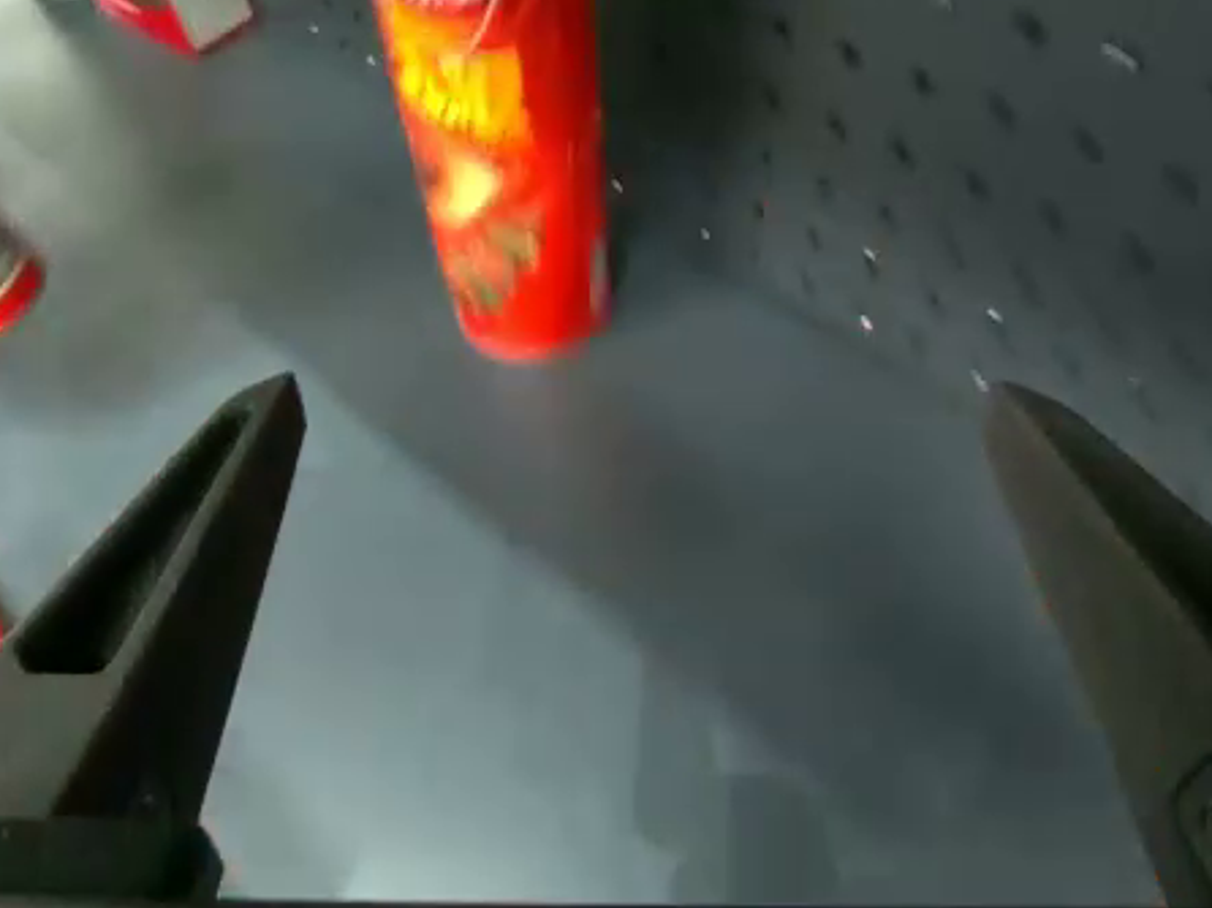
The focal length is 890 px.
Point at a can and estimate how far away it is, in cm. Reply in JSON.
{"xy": [485, 4], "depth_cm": 24.1}
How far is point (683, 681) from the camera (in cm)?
28.8
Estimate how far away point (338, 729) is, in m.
0.29
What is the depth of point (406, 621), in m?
0.31
